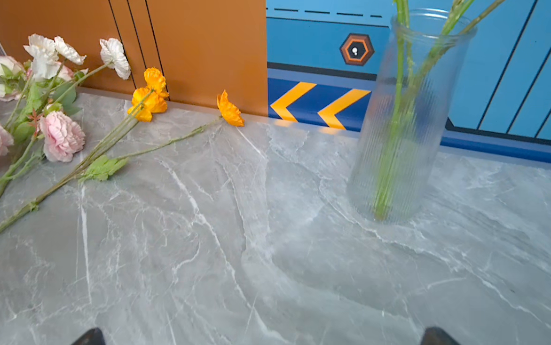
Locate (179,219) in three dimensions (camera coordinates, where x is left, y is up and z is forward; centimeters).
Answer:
(11.7, -5.2, 38.2)

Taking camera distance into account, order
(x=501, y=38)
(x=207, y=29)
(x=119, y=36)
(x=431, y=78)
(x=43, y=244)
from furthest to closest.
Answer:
(x=119, y=36) > (x=207, y=29) > (x=501, y=38) > (x=43, y=244) > (x=431, y=78)

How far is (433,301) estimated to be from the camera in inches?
12.27

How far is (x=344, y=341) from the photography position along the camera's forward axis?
287 millimetres

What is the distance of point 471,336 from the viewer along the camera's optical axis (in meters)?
0.29

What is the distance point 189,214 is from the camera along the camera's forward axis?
0.39 metres

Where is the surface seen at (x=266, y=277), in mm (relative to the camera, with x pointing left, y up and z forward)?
(10, -101, 329)

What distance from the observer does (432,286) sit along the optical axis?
32.3 centimetres

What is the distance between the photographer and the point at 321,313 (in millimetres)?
304

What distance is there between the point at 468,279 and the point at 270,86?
370 millimetres

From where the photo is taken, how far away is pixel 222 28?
1.601 feet

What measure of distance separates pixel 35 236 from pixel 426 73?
1.475 feet

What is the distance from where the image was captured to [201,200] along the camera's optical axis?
40.3 cm

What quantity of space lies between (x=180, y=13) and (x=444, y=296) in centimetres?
50.1

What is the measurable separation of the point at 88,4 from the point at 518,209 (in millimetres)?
701

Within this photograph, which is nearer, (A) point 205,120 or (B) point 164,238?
(B) point 164,238

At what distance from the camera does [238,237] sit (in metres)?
0.36

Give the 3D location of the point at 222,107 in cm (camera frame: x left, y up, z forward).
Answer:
(8.3, 9.4, 48.1)

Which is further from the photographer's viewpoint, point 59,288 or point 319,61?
point 319,61

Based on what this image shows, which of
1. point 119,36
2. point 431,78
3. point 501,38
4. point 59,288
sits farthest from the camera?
point 119,36

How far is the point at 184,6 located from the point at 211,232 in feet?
1.10

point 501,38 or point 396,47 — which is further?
point 501,38

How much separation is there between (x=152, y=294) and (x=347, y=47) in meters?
0.39
